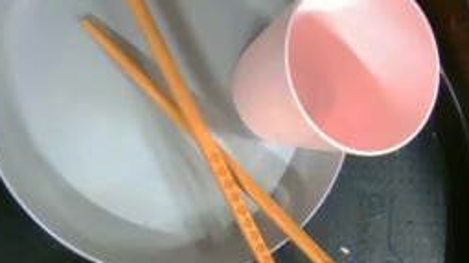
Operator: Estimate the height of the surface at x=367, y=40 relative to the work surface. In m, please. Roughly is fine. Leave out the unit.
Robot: 0.06
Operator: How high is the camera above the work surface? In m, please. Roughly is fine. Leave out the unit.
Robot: 0.30
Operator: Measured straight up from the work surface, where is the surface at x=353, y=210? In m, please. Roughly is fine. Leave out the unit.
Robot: 0.00
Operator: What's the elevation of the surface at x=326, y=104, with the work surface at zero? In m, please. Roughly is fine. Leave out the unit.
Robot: 0.03
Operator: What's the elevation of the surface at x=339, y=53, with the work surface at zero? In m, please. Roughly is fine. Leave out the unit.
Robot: 0.04
